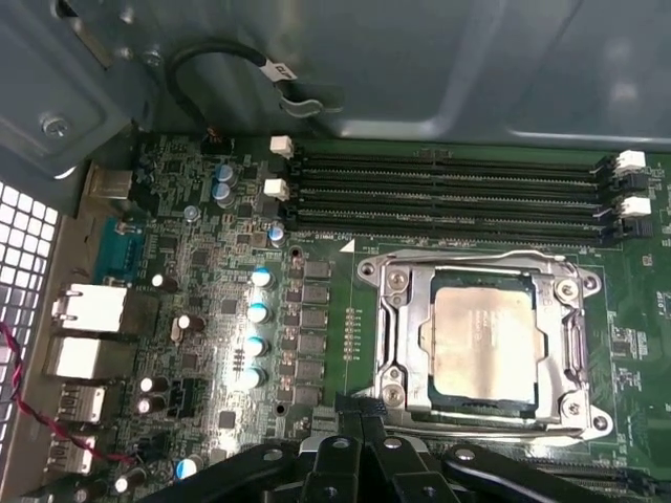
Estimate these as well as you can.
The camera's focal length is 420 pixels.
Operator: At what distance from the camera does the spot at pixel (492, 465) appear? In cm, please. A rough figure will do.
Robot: 10 cm
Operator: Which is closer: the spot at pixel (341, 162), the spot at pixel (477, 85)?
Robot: the spot at pixel (477, 85)
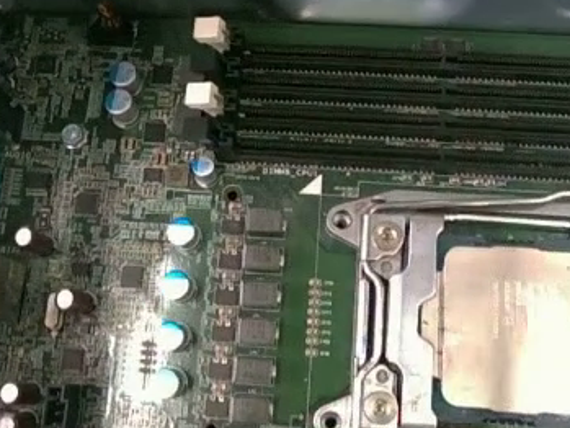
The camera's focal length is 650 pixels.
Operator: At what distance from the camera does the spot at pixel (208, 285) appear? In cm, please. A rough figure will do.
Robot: 19 cm
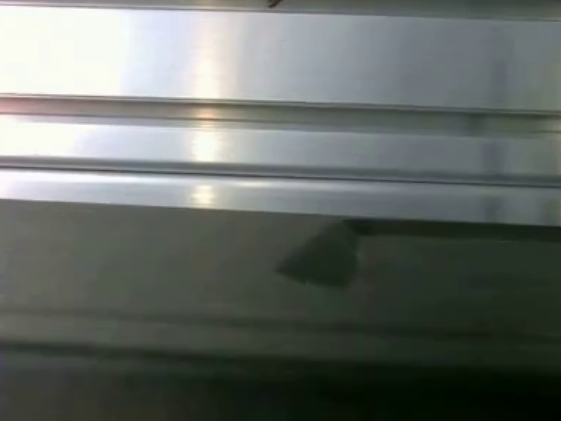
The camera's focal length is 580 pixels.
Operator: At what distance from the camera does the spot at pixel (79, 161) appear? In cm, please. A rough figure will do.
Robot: 23 cm
